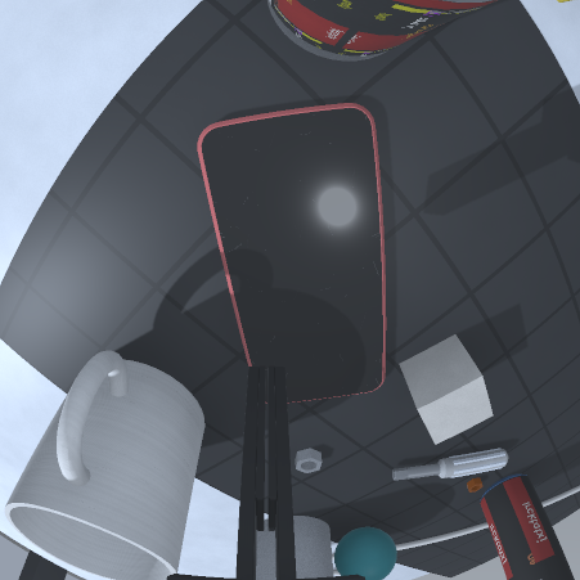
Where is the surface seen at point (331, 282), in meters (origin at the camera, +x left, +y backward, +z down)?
(-0.018, -0.160, -0.003)

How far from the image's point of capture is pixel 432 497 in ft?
0.874

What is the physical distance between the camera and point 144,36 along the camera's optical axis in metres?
0.116

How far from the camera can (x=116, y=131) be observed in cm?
13.3

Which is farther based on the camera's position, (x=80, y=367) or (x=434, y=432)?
(x=80, y=367)

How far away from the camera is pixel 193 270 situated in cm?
16.4

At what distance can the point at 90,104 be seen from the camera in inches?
5.01

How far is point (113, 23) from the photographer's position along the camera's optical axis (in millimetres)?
111

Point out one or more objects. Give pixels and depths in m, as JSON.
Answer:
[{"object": "nut", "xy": [308, 455], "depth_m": 0.219}, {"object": "screwdriver", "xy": [457, 466], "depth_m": 0.226}, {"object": "ball", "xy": [365, 554], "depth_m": 0.243}, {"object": "phone", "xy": [302, 243], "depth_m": 0.151}, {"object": "block", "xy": [446, 389], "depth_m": 0.160}, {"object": "mug", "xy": [118, 477], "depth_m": 0.127}]

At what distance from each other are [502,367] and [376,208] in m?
0.137

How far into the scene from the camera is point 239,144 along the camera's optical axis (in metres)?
0.132

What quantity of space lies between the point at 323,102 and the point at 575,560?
81.8 centimetres

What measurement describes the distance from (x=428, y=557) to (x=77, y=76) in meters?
0.545

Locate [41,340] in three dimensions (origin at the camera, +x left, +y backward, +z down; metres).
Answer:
(0.147, -0.182, 0.030)

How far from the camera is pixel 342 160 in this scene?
0.444ft

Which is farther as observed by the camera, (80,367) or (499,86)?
(80,367)

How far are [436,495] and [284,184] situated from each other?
28.4 cm

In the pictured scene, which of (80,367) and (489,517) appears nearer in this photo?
(80,367)
